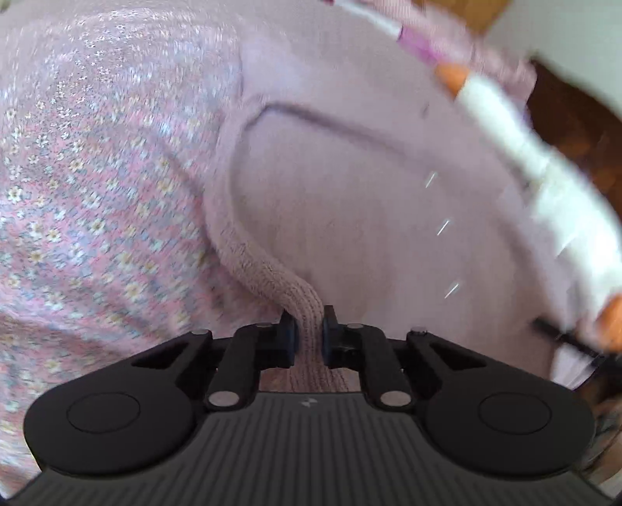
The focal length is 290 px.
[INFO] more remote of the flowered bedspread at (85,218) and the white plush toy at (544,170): The white plush toy.
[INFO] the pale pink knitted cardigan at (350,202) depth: 10.0 inches.
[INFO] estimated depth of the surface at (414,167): 13.5 inches.
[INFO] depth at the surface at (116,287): 5.2 inches.
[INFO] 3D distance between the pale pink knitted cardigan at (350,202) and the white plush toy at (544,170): 27.4 inches.
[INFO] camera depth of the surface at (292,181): 9.3 inches.
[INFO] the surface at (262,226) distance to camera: 7.8 inches.
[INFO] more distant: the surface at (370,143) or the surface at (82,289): The surface at (370,143).
